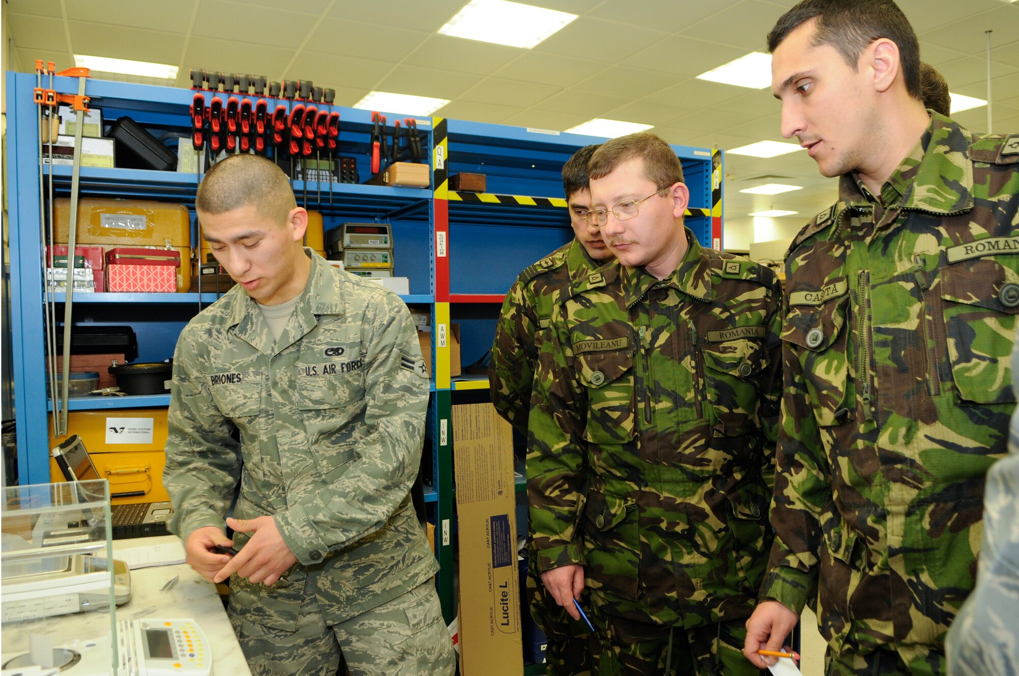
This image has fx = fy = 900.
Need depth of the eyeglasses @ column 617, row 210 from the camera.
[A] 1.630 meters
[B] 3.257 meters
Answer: A
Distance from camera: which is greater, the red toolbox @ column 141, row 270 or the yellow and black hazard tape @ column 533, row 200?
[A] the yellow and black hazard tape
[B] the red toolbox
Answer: A
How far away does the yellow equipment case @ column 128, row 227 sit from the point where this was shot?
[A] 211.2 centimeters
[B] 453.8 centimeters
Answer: A
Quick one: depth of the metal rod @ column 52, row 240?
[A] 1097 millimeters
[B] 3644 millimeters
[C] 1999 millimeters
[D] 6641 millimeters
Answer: C
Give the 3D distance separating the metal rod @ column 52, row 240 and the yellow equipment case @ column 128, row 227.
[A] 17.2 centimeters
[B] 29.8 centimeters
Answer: A
